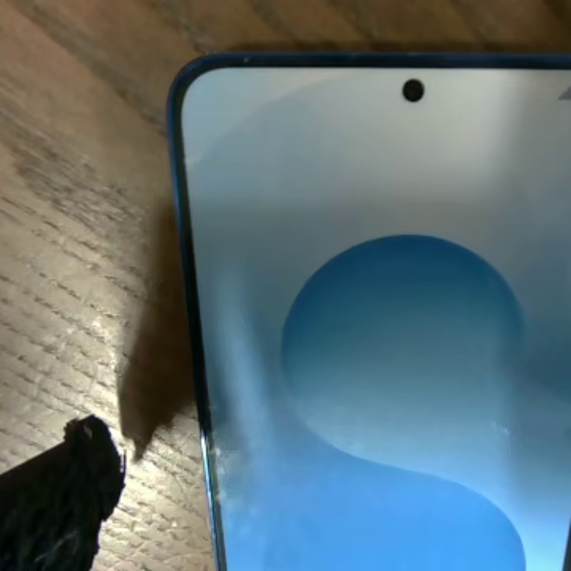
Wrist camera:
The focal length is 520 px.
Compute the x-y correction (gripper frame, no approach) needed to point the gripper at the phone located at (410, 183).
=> Go 0.9 centimeters right and 5.1 centimeters up.
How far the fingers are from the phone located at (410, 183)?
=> Estimated at 5.3 centimeters.
